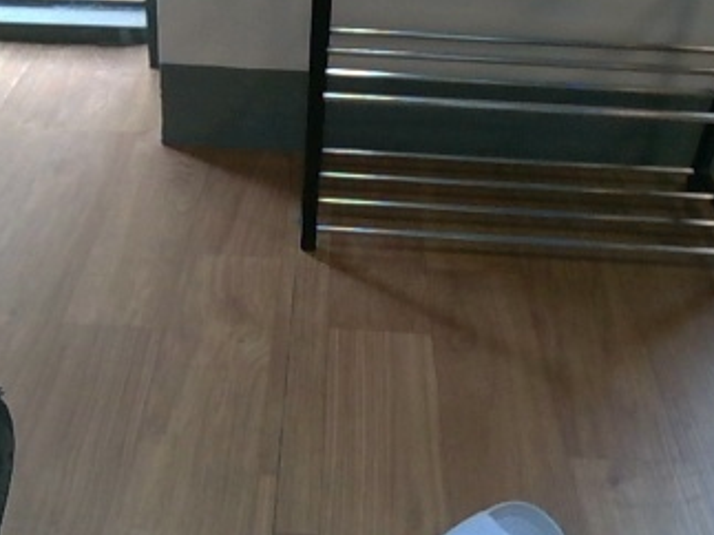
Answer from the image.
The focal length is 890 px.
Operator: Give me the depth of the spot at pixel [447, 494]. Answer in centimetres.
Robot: Close to 72.9 cm.
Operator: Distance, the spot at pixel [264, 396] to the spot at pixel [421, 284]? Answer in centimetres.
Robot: Roughly 23.2 cm in a straight line.
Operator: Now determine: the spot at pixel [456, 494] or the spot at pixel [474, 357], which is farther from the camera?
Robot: The spot at pixel [474, 357] is deeper.
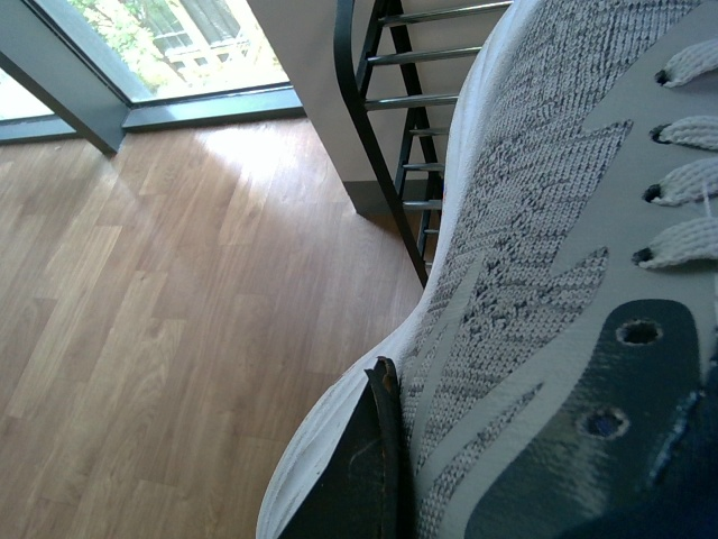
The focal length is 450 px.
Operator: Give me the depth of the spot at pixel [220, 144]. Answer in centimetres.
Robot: Close to 114.9 cm.
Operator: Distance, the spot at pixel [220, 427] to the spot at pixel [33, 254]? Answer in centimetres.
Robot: Roughly 81.8 cm in a straight line.
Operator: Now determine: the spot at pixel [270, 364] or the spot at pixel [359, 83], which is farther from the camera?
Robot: The spot at pixel [270, 364] is deeper.
